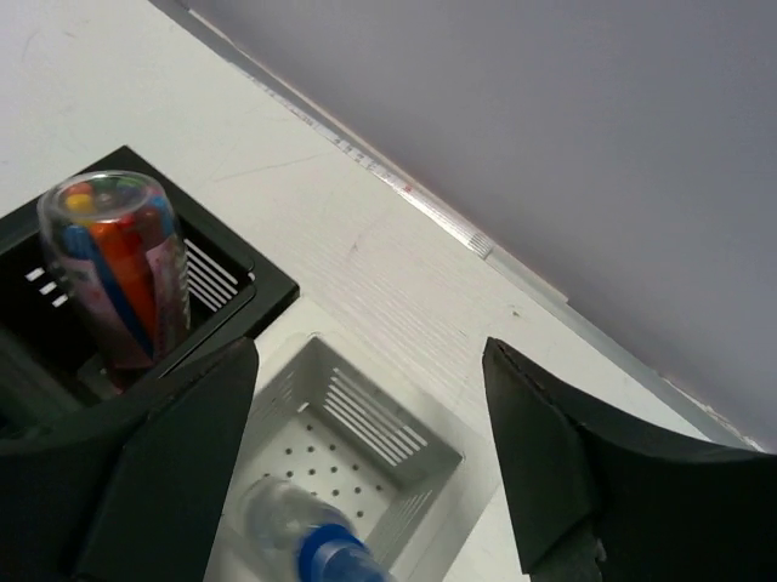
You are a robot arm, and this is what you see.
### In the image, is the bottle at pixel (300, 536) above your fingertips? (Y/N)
N

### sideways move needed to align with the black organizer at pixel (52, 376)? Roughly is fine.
11 cm to the left

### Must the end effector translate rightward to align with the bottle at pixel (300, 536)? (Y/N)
N

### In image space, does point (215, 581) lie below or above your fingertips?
below

